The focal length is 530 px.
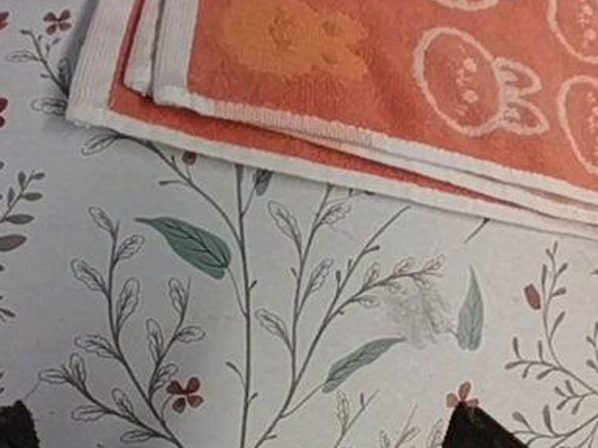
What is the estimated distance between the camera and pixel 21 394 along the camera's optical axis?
15.3 centimetres

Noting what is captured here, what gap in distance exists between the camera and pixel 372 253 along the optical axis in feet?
0.641

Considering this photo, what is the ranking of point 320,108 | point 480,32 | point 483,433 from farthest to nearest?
point 480,32 → point 320,108 → point 483,433

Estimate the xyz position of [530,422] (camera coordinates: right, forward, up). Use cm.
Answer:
(9.6, 19.8, -8.3)

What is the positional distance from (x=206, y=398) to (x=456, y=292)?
101mm

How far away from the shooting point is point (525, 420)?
197mm

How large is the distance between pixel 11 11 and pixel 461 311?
0.701ft

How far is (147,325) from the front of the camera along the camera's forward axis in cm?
16.9

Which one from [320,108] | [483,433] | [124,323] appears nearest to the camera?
[483,433]

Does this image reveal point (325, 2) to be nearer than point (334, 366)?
No

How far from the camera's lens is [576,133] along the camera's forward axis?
8.72 inches

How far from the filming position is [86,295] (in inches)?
6.52

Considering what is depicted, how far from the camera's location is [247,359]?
0.175 m

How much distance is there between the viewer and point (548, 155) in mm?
214

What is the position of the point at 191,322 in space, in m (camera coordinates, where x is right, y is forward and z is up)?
(-0.035, 0.173, -0.033)

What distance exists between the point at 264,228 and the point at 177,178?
0.116 feet

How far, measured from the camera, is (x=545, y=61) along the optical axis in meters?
0.226

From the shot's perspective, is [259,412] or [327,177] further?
[327,177]

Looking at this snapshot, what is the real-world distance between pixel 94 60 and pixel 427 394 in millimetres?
173

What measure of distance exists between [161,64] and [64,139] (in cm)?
4.4

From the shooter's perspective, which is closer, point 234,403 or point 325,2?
point 234,403

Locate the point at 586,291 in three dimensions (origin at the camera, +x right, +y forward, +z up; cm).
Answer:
(13.0, 21.8, -3.2)

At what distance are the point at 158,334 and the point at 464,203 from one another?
128 mm
